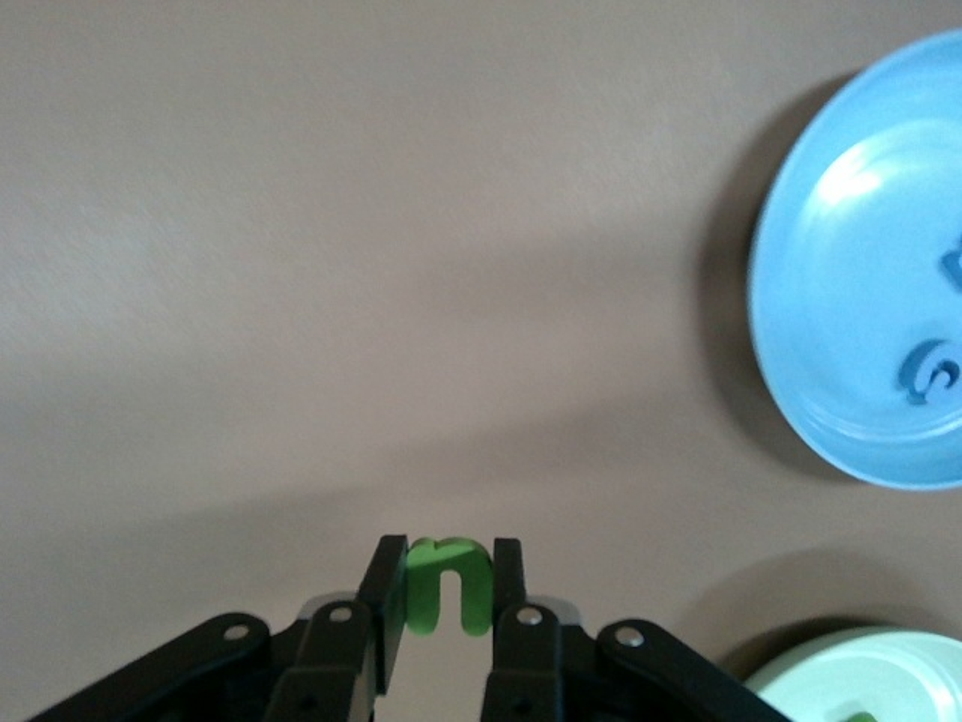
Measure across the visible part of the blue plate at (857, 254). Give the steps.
Real size ≈ 17.1 cm
Edges: (855, 78), (855, 474)
Apparent size = 474 − 78 = 396 px
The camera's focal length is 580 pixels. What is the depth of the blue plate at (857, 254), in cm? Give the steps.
Depth = focal length × real size ÷ apparent size = 580 × 17.1 ÷ 396 = 25.0 cm
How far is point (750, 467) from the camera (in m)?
0.287
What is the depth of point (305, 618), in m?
0.123
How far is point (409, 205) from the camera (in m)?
0.243
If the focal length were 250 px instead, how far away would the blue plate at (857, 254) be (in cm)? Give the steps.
Depth = focal length × real size ÷ apparent size = 250 × 17.1 ÷ 396 = 10.8 cm
